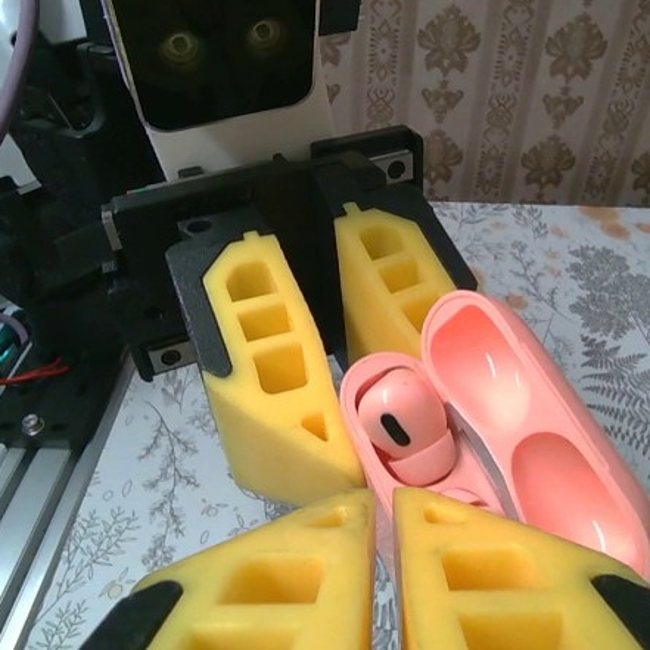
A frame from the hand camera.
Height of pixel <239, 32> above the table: 28.8cm
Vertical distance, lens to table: 32.7cm
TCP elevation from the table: 24.1cm
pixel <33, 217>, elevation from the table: 13.7cm
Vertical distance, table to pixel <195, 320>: 24.3cm
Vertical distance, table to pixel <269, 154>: 25.2cm
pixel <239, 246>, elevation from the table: 24.7cm
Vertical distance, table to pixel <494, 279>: 0.0cm
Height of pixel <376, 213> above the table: 24.9cm
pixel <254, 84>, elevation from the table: 27.3cm
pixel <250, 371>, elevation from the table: 24.1cm
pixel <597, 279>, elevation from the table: 0.0cm
